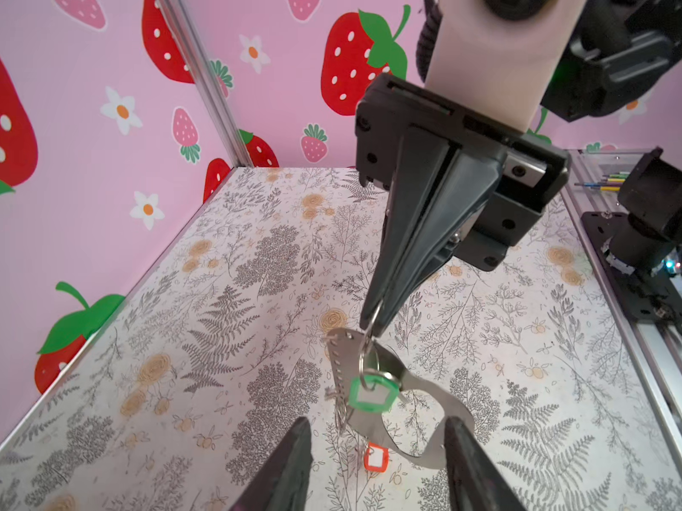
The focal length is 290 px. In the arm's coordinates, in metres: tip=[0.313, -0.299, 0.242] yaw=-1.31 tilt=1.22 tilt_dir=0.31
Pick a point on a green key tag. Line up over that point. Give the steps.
Green key tag: at (376, 400)
Going straight down, the gripper lands at: (410, 510)
Gap right in the picture ≈ -0.003 m
Gap up in the picture ≈ 0.017 m
Picture right, in the arm's axes = (cos(yaw), sin(yaw)) = (cos(-1.31), sin(-1.31)) = (0.258, -0.966)
Picture up, in the arm's axes = (-sin(yaw), cos(yaw)) = (0.966, 0.258)
Move = gap right * picture right + gap up * picture up = -0.003 * (0.258, -0.966) + 0.017 * (0.966, 0.258) = (0.016, 0.007) m
Target = tip + move = (0.313, -0.299) + (0.016, 0.007) = (0.329, -0.292) m
Length of the move = sqrt(0.016^2 + 0.007^2) = 0.017 m
Lined up already (within 0.02 m)? 0.017 < 0.02, so yes
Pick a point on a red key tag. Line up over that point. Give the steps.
Red key tag: at (376, 458)
Going straight down, the gripper lands at: (410, 510)
Gap right in the picture ≈ -0.031 m
Gap up in the picture ≈ 0.038 m
Picture right, in the arm's axes = (cos(yaw), sin(yaw)) = (cos(-1.31), sin(-1.31)) = (0.258, -0.966)
Picture up, in the arm's axes = (-sin(yaw), cos(yaw)) = (0.966, 0.258)
Move = gap right * picture right + gap up * picture up = -0.031 * (0.258, -0.966) + 0.038 * (0.966, 0.258) = (0.029, 0.040) m
Target = tip + move = (0.313, -0.299) + (0.029, 0.040) = (0.342, -0.259) m
Length of the move = sqrt(0.029^2 + 0.040^2) = 0.049 m
Lined up already (within 0.02 m)? 0.049 >= 0.02, so no
